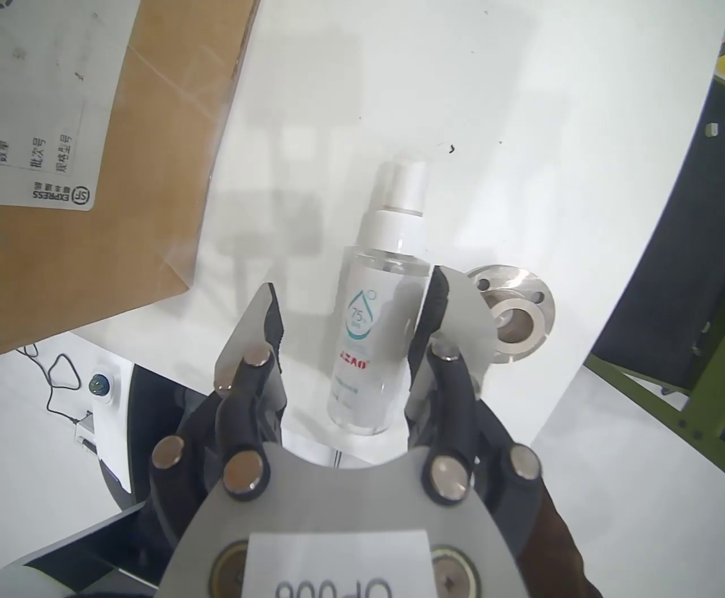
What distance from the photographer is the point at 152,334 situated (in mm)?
199

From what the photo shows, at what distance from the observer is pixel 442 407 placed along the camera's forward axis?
6.8 cm

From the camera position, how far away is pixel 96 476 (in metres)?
1.156

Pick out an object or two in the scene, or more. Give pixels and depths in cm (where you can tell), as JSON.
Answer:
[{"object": "metal flange", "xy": [514, 320], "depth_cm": 14.0}, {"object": "cardboard box", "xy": [112, 170], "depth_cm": 10.4}, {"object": "clear spray bottle", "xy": [377, 294]}, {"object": "white worktop", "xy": [508, 114], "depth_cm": 13.1}]

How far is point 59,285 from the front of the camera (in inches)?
4.04

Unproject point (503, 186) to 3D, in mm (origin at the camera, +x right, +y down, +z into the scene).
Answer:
(82, -56, 140)

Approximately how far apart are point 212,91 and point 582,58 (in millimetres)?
189

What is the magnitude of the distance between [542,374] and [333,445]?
0.147m

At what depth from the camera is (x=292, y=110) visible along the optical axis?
0.488ft

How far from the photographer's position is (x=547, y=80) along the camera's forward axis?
124 mm

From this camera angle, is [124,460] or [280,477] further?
[124,460]

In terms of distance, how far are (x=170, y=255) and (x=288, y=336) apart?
0.279ft

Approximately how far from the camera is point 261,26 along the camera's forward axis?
5.50 inches

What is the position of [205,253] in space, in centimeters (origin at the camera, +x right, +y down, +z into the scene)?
(-9.6, -2.5, 17.8)

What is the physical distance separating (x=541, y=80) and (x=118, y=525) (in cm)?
92.0

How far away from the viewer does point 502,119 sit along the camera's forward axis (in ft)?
0.435

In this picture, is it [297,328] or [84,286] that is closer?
[84,286]

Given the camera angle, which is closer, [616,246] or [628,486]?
[616,246]
